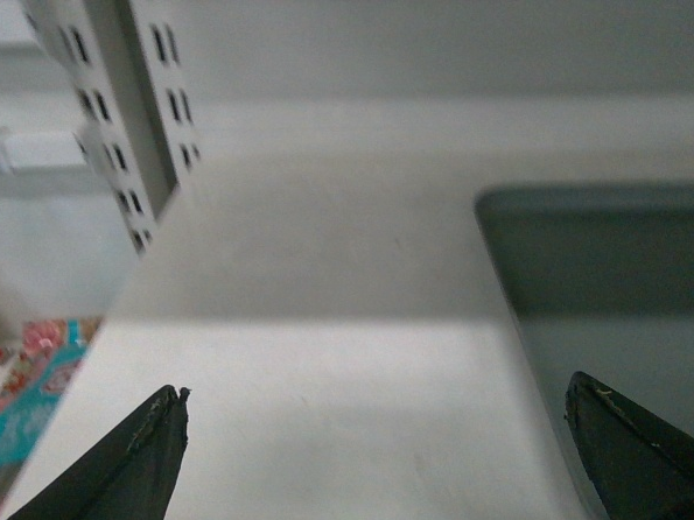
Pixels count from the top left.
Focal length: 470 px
What lateral offset do the fingertips have to make up to be aligned with the white shelf board at (334, 398), in centimeters?
left 0.6
How far in the gripper's pointing direction does the white shelf board at (334, 398) lie beyond the fingertips, in centimeters? Number only.
9.7
Looking at the wrist feed, should the fingers be moved up or down to point at the white shelf board at (334, 398)?
down
